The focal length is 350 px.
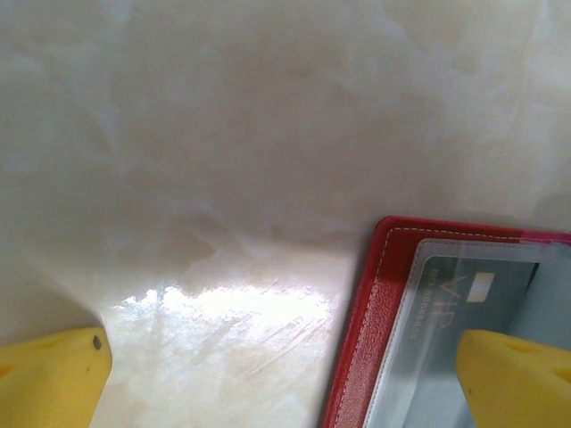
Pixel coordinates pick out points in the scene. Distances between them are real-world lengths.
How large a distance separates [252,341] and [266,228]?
3.7 centimetres

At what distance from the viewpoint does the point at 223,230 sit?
9.3 centimetres

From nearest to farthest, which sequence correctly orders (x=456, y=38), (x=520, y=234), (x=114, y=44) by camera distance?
1. (x=114, y=44)
2. (x=456, y=38)
3. (x=520, y=234)

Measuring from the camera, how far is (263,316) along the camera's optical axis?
0.106 metres

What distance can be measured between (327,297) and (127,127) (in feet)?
0.244

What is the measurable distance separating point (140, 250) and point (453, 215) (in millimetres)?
97

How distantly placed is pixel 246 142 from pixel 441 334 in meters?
0.094

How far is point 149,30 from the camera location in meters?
0.074

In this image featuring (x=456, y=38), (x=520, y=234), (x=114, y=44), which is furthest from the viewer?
(x=520, y=234)

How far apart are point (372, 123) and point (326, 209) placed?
0.027 metres

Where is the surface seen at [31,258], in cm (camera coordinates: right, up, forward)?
(-5.8, -1.0, 8.1)

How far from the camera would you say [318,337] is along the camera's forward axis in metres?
0.115

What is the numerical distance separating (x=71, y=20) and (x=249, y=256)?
0.067 meters

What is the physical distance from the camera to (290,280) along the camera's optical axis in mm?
105

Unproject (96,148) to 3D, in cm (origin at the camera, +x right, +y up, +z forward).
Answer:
(-4.1, 1.5, 7.8)

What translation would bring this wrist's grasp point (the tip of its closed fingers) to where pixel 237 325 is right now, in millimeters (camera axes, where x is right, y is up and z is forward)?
(-13, 2, 10)

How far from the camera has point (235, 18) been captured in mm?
78

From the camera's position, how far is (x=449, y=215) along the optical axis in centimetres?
11.5

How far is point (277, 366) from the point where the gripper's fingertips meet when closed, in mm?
25

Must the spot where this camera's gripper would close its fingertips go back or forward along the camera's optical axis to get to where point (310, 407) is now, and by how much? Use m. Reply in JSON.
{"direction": "forward", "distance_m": 0.030}

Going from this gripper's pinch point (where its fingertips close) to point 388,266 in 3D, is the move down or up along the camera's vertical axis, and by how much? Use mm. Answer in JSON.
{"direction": "up", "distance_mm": 19}

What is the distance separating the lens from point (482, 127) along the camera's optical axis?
108 millimetres

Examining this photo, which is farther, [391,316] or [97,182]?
[391,316]

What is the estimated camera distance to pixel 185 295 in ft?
0.315

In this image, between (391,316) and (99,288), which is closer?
(99,288)

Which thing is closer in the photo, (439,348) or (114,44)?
(114,44)

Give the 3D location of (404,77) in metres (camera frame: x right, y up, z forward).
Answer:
(0.034, 0.038, 0.095)
